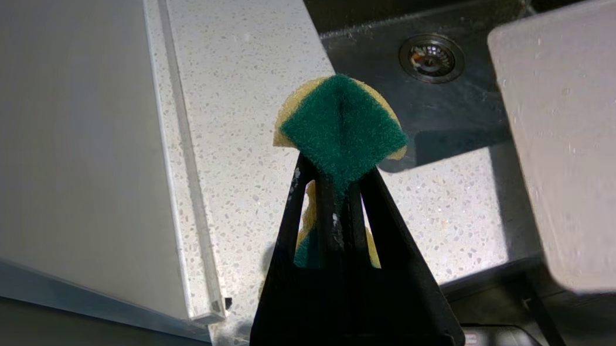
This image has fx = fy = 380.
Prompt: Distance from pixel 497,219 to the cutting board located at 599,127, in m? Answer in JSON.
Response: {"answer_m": 0.099}

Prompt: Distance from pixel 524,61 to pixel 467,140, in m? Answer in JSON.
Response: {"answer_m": 0.315}

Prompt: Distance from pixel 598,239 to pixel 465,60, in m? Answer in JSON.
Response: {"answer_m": 0.527}

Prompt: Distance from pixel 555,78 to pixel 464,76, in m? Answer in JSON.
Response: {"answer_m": 0.404}

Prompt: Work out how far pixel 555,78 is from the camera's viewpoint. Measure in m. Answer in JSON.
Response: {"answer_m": 0.299}

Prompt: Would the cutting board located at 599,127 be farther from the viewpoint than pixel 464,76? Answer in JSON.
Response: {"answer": false}

